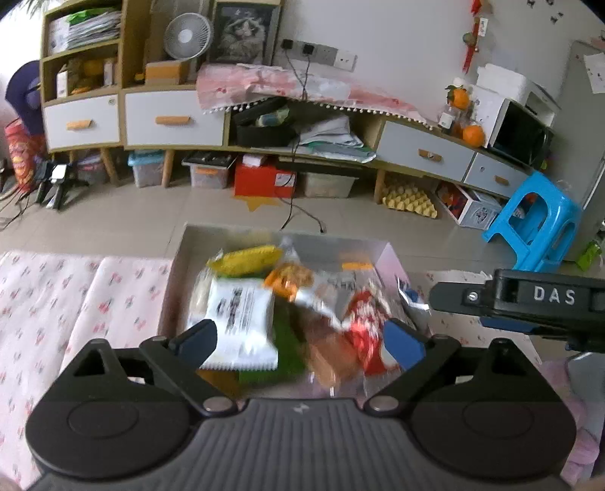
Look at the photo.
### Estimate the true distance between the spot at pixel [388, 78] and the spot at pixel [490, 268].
Approximately 95.0cm

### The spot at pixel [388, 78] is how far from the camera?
Approximately 101.6cm

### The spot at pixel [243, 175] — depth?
Approximately 97.7cm

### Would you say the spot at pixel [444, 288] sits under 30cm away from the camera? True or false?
True

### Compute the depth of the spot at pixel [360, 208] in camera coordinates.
Approximately 112.1cm

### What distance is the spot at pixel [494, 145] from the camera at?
Approximately 94.3cm

